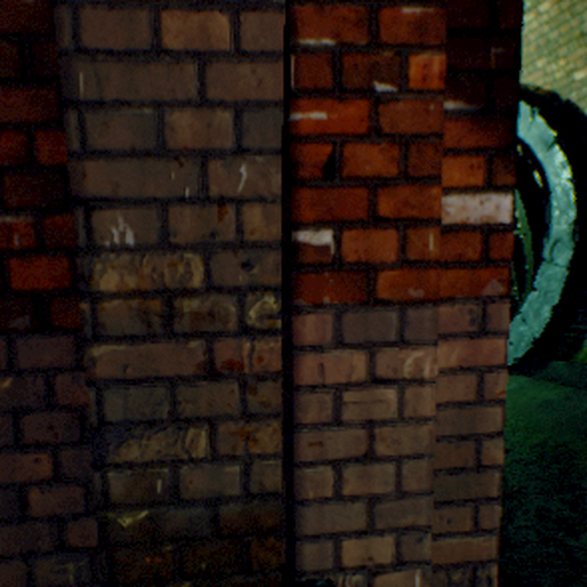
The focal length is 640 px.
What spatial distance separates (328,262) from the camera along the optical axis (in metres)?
1.53

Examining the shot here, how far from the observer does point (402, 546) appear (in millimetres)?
1586

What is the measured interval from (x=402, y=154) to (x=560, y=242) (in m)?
6.26

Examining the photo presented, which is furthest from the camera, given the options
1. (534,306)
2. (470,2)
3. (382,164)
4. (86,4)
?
(534,306)

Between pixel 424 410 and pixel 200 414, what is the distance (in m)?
0.57

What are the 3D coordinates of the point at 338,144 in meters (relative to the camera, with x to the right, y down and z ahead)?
(0.09, -0.32, 1.53)

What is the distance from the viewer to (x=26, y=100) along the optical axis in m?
1.44

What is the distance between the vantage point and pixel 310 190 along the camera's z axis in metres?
1.52

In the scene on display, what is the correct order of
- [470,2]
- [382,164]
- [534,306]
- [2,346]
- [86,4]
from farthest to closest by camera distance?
[534,306] > [470,2] > [382,164] > [2,346] > [86,4]

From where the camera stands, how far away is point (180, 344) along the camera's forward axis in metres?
1.35

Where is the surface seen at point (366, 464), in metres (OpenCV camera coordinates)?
(0.18, 0.42, 1.56)

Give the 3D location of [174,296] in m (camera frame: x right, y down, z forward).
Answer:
(-0.25, 0.01, 1.34)

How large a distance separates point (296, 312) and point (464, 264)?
534 mm

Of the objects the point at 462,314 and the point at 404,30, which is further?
the point at 462,314

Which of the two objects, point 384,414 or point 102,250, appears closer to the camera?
point 102,250

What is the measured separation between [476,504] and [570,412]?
213 inches

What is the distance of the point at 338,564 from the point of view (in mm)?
1540

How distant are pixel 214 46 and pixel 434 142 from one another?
55 cm

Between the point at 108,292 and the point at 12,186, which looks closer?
the point at 108,292

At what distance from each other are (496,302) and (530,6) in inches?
248

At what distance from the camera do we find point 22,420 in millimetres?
1427

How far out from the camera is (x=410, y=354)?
1585 mm

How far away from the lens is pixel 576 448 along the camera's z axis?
19.2ft
